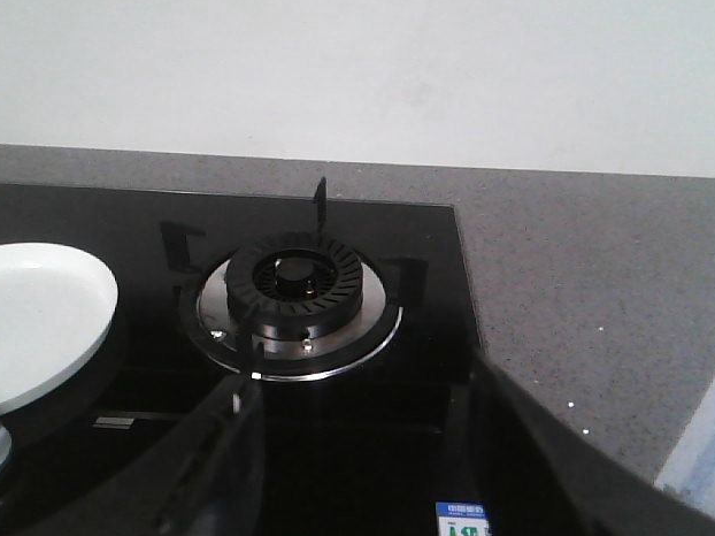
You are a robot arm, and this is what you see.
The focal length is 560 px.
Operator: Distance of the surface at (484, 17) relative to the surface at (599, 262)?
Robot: 27.4cm
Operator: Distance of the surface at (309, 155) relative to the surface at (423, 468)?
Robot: 43.5cm
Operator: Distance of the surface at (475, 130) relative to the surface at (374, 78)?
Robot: 13.4cm
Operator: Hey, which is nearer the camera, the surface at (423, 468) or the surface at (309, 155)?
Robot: the surface at (423, 468)
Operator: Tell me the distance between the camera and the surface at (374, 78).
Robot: 62.7cm
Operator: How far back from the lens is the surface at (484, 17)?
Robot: 58.4cm
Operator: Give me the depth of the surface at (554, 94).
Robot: 63.3cm
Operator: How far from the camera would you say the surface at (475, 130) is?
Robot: 66.3cm
